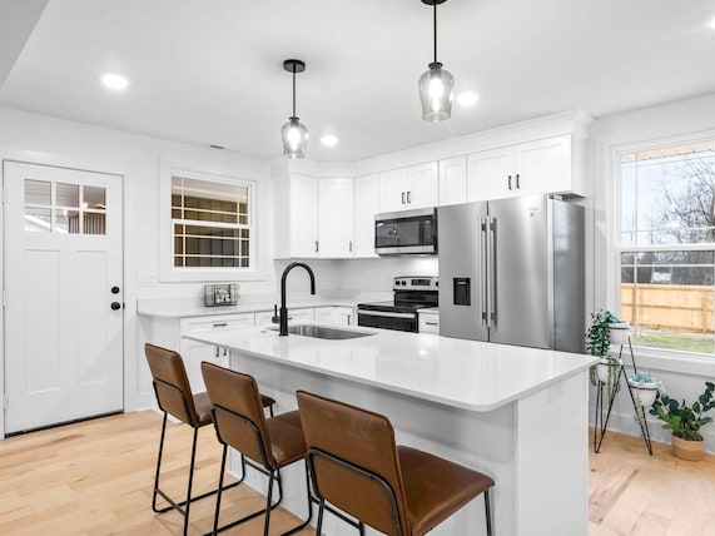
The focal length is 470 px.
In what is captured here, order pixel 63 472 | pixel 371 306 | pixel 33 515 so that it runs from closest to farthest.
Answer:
pixel 33 515 < pixel 63 472 < pixel 371 306

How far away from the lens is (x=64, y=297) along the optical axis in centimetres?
383

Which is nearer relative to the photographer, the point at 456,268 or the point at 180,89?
the point at 180,89

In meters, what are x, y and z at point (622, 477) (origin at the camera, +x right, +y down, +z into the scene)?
(1.58, 1.25, 2.74)

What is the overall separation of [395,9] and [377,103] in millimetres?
1222

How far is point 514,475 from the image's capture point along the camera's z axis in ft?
4.98

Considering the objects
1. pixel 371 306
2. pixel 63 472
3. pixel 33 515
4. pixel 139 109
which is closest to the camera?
pixel 33 515

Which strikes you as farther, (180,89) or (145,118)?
(145,118)

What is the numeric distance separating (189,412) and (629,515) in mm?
2212

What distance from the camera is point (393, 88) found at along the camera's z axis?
308 centimetres

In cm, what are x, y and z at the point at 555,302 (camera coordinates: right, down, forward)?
(142, 25, 330)

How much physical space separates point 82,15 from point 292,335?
1.84 metres

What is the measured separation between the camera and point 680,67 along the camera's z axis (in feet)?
8.85

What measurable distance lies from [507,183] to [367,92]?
1433 mm

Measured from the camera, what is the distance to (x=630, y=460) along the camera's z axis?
300cm

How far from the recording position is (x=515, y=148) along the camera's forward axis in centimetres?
378

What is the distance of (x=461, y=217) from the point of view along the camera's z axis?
378 cm

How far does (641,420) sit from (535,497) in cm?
232

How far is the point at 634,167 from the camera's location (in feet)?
11.7

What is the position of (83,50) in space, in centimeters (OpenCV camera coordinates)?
(-149, -118, 258)

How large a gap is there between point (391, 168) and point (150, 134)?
227 centimetres

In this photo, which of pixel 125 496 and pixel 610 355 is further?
pixel 610 355

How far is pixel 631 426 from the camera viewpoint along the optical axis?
347cm
